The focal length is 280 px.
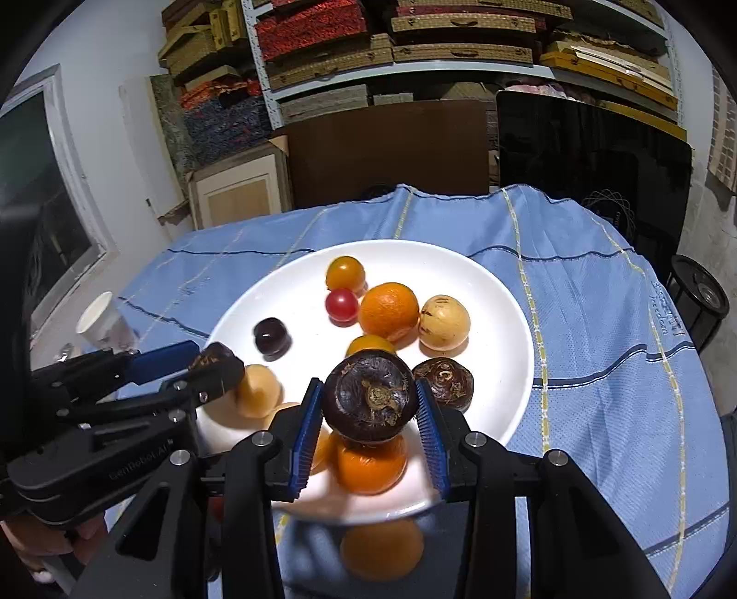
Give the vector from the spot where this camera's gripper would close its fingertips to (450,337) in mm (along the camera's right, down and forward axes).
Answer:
(54, -20, 61)

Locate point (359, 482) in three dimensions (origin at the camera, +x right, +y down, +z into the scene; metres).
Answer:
(-0.006, 0.085, 0.126)

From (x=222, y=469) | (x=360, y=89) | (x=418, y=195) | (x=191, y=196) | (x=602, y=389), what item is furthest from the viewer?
(x=191, y=196)

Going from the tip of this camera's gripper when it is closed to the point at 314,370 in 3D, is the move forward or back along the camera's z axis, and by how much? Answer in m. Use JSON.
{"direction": "forward", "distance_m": 0.092}

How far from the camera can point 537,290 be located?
0.25m

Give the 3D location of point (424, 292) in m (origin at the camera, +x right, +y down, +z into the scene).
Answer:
(0.049, -0.020, 0.258)

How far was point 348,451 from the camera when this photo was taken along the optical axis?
0.13 metres

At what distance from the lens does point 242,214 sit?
1.21 meters

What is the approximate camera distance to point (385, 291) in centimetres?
20.4

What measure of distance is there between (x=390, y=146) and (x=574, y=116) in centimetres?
73.1

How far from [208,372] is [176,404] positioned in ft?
0.10

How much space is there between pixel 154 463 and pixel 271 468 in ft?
0.16

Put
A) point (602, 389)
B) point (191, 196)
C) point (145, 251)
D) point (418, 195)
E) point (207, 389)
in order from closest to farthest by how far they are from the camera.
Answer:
1. point (207, 389)
2. point (602, 389)
3. point (418, 195)
4. point (145, 251)
5. point (191, 196)

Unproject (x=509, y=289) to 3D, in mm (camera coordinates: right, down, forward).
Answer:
(137, -24, 255)

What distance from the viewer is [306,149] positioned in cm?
103.7

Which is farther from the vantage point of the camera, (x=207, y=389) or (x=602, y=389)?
(x=602, y=389)

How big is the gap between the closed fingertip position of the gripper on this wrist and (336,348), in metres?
0.11

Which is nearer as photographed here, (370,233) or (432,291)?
(432,291)

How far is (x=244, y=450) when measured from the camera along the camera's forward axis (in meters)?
0.07

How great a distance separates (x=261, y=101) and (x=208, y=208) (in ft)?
2.01

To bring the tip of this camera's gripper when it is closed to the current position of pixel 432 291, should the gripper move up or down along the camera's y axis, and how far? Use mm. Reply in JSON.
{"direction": "up", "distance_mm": 57}

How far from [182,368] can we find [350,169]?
110.9 cm

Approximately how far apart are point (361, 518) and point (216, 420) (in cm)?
12.4

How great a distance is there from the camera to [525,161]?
0.80 m

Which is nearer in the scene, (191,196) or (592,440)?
(592,440)

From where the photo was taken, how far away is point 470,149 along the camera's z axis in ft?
2.96

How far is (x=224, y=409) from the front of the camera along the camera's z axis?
18.4cm
